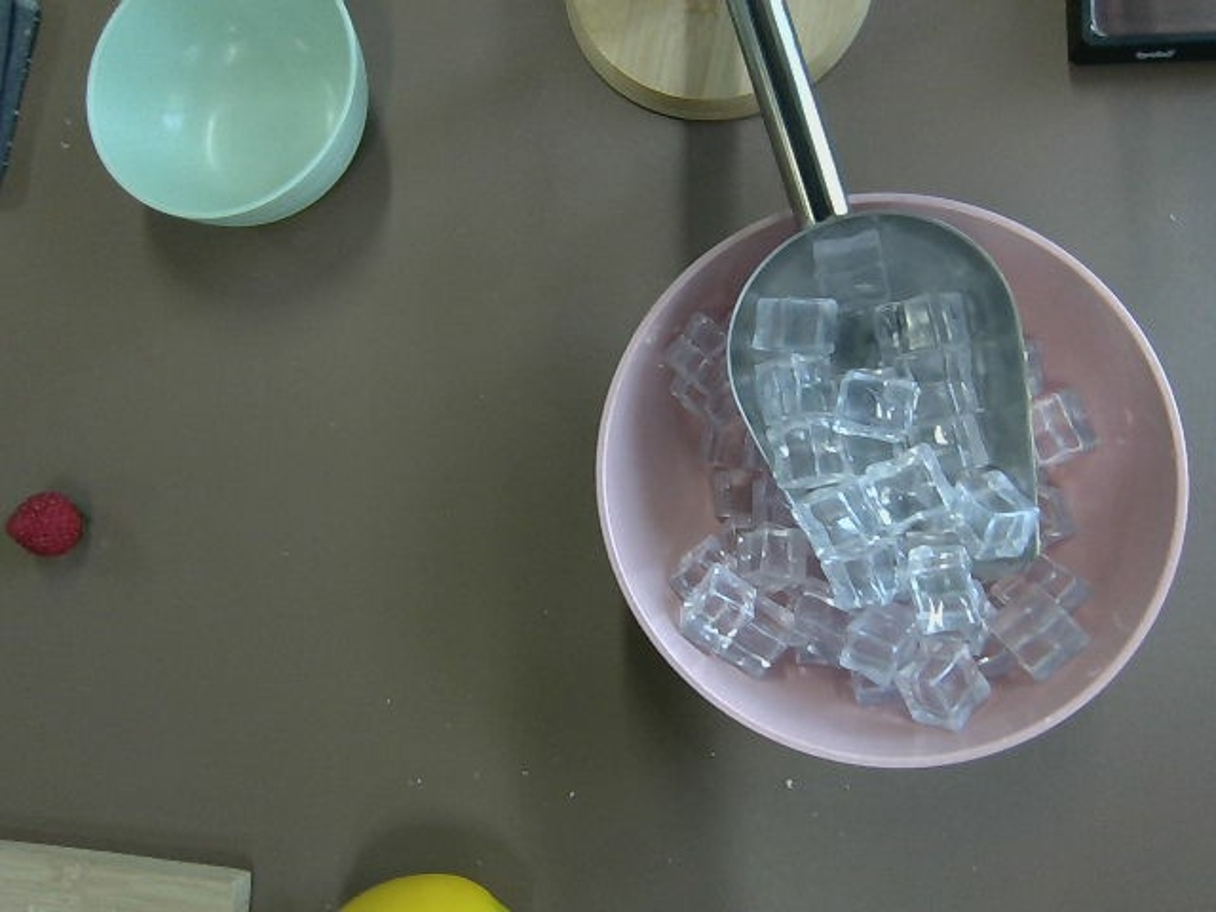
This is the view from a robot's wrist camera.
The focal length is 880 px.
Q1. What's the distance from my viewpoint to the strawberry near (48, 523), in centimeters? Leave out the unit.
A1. 42.8

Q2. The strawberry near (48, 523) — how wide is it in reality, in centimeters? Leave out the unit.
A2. 3.2

